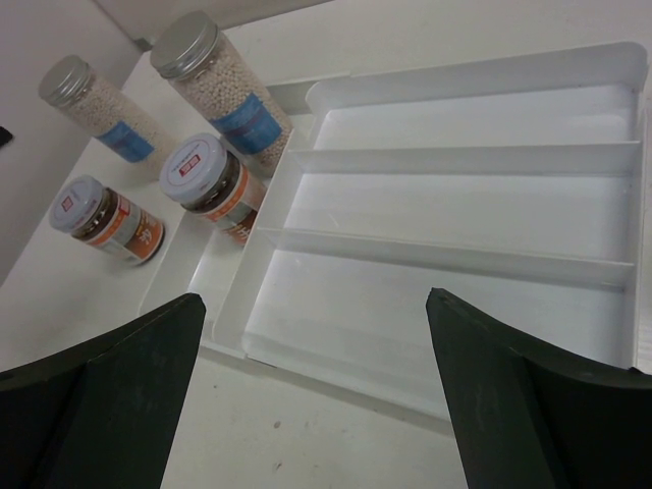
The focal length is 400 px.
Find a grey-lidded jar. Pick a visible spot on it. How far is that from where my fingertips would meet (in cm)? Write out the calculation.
Where the fingertips would meet: at (314, 300), depth ≈ 14.9 cm
Grey-lidded jar: at (194, 55), depth ≈ 29.2 cm
Forward = object depth - fingertip depth = 29.2 - 14.9 = 14.3 cm
Right of the fingertips ≈ -9.3 cm
Down from the fingertips ≈ -16.1 cm
Straight-line distance = sqrt(forward^2 + right^2 + down^2) = sqrt(14.3^2 + (-9.3)^2 + (-16.1)^2) = 23.5 cm
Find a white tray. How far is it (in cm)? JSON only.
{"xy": [483, 180], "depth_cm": 30.3}
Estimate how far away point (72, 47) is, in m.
0.690
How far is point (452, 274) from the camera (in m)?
0.282
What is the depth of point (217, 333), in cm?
31.1
